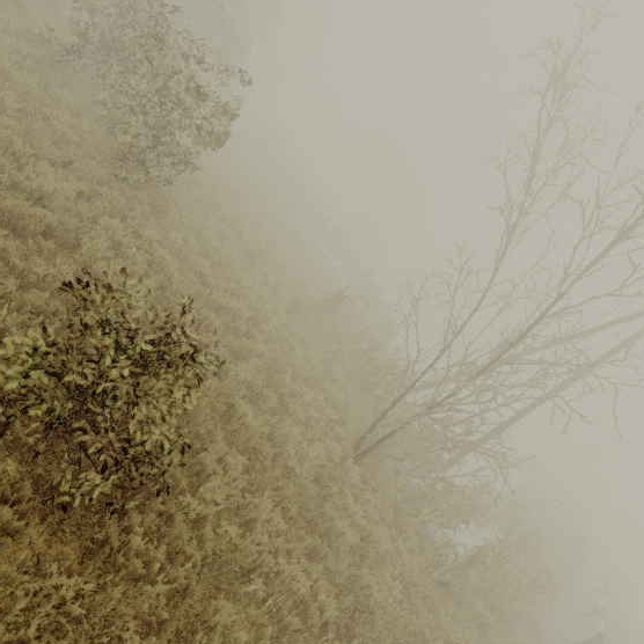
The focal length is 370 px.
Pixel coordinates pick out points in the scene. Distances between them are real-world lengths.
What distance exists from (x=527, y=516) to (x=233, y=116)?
1970 centimetres

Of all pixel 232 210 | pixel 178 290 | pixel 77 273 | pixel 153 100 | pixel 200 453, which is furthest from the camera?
pixel 232 210

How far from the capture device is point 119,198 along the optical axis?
8391mm

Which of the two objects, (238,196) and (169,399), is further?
(238,196)

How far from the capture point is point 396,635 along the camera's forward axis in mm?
7086

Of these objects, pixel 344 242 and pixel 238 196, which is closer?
pixel 238 196

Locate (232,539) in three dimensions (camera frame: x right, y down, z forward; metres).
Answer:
(-1.42, 3.44, 5.87)

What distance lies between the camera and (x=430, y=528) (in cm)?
1175

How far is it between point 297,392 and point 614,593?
114ft

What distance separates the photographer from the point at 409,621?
715 cm

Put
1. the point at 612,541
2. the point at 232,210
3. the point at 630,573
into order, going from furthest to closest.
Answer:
the point at 612,541
the point at 630,573
the point at 232,210

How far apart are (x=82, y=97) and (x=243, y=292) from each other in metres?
7.39

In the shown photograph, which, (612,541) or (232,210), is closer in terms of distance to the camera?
(232,210)

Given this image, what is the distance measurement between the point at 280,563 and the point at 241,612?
0.79 m

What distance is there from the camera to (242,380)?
25.9 feet

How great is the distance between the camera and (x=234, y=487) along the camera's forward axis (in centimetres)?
627

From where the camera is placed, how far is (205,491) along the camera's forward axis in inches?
220

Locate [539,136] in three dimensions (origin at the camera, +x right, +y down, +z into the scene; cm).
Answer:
(591, -506, 1008)

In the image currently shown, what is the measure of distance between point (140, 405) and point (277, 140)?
33205 mm

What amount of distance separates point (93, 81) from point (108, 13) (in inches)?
82.5
